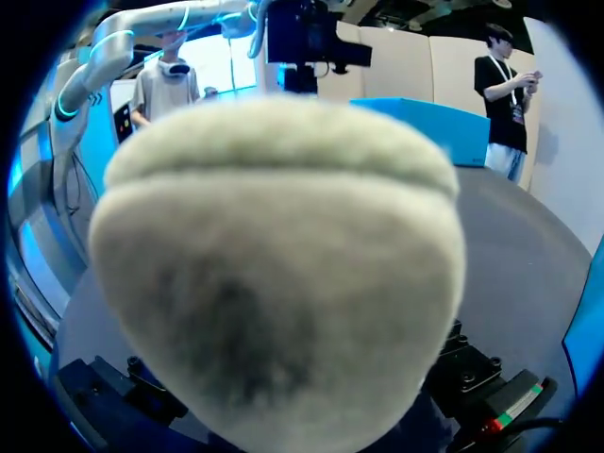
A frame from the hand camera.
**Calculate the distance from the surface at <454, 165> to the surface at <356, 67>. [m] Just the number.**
1.84

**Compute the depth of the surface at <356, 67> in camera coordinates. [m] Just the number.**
1.46

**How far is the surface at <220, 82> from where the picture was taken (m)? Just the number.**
1.29

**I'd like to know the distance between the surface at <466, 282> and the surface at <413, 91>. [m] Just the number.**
2.31

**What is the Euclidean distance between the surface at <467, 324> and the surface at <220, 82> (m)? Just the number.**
2.12

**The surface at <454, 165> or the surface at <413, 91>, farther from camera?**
surface at <413, 91>

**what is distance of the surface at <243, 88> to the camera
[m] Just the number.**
1.39

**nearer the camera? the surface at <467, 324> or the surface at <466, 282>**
surface at <467, 324>

